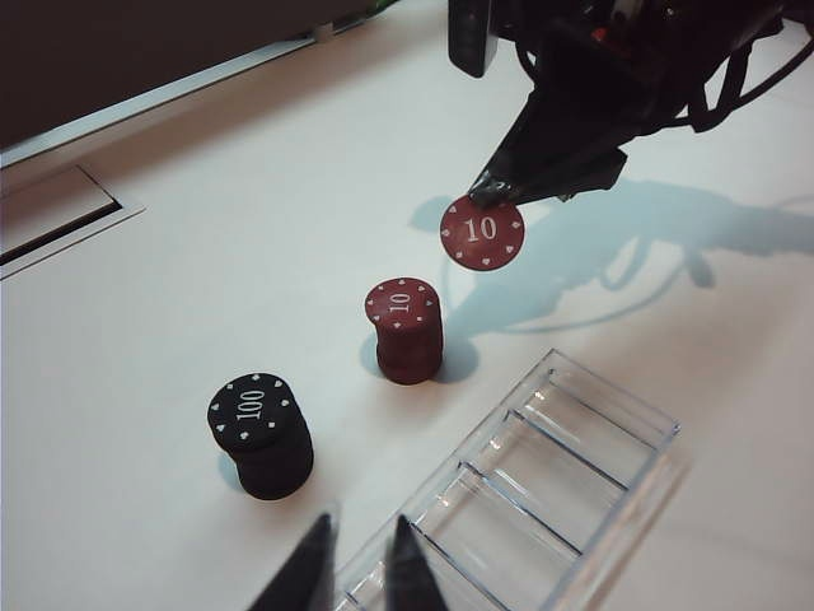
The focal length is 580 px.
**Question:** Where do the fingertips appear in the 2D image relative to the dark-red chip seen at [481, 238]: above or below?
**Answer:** below

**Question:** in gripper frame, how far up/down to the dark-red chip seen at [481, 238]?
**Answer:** down by 0.020 meters

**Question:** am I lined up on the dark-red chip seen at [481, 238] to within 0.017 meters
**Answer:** no

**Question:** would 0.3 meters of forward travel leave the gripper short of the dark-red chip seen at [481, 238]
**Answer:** no

